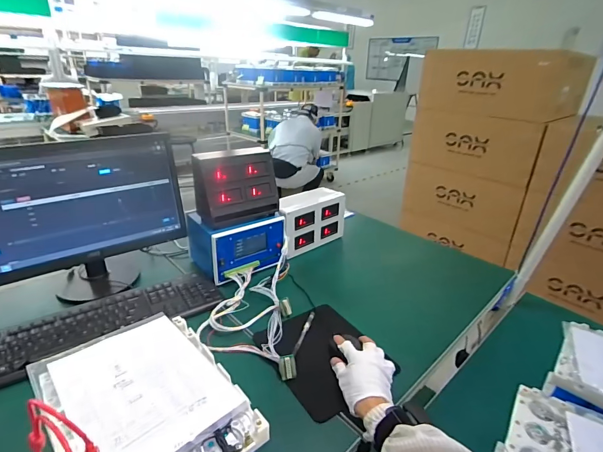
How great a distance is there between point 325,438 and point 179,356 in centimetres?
25.6

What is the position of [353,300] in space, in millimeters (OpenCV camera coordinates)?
(213, 299, 1394)

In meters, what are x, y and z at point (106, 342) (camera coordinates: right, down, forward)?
(-0.257, 0.154, 0.467)

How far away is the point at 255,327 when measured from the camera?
726mm

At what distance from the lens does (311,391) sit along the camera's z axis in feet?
1.926

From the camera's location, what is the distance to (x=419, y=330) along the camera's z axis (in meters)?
1.262

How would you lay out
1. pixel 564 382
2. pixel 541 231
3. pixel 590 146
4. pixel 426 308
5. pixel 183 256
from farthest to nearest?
pixel 426 308
pixel 183 256
pixel 541 231
pixel 590 146
pixel 564 382

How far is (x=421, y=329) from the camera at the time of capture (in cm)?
125.2

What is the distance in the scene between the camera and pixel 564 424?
0.455m

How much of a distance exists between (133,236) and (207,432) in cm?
61.9

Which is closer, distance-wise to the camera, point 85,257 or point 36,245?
point 36,245

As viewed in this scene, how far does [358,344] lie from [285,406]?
0.558 ft

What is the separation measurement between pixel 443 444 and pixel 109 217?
0.799m

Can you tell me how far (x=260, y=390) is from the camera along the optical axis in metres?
0.598

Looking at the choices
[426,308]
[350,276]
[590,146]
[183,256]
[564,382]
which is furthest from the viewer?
[350,276]

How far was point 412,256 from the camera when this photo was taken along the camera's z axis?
1209 mm

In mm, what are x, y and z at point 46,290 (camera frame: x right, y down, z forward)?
(-607, 153, 844)

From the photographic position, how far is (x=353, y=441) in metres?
0.515

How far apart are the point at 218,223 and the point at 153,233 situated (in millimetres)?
190

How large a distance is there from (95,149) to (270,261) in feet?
1.563

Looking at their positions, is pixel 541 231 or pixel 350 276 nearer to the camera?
pixel 541 231

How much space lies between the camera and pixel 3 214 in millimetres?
700

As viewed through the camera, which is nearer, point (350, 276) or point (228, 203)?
point (228, 203)
